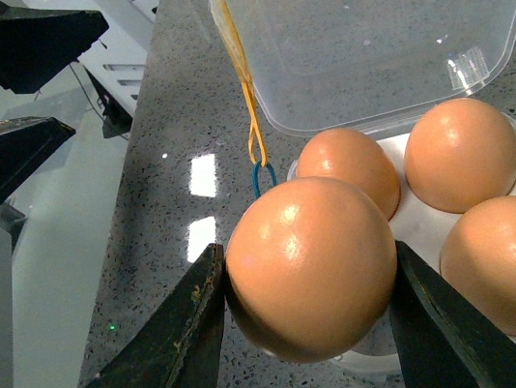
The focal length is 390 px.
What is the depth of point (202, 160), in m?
0.26
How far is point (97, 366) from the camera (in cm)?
19.3
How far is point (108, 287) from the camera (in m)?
0.22
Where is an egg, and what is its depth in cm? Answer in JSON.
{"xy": [311, 253], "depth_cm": 8.1}
